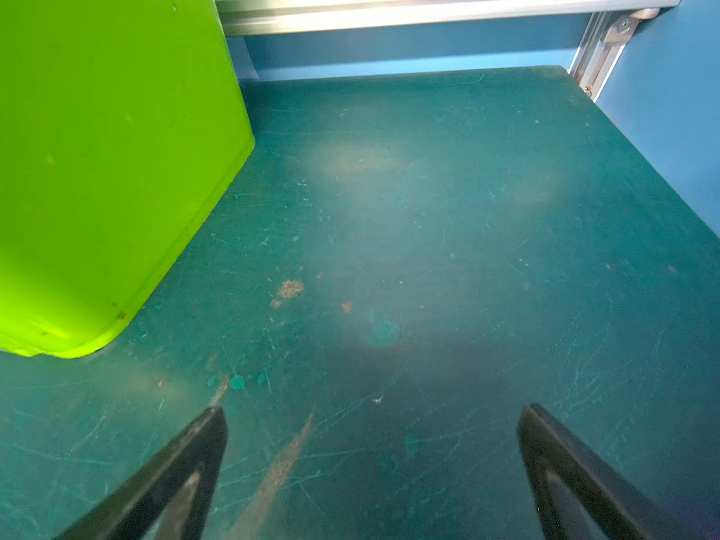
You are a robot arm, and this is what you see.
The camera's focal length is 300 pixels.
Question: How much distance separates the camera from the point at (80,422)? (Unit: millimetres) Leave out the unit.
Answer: 168

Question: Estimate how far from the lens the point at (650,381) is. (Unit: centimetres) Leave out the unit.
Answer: 16.1

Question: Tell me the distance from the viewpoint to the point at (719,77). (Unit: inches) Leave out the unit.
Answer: 9.5

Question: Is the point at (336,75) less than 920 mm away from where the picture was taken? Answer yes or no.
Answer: Yes.

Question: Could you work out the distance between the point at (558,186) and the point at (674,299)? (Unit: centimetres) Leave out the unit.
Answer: 10.6

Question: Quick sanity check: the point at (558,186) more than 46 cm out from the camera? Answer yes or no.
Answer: No.

